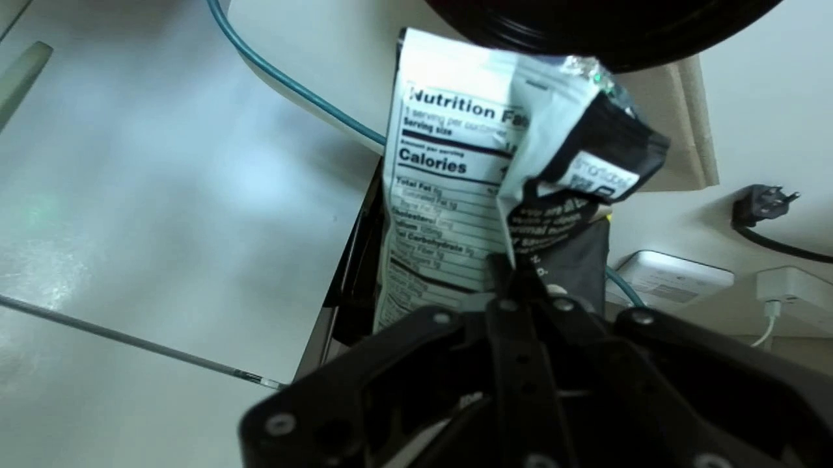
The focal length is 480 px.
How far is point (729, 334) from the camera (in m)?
0.724
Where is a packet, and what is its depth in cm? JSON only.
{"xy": [522, 147], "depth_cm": 13.9}
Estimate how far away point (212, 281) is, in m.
0.955
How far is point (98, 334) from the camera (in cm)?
86.0
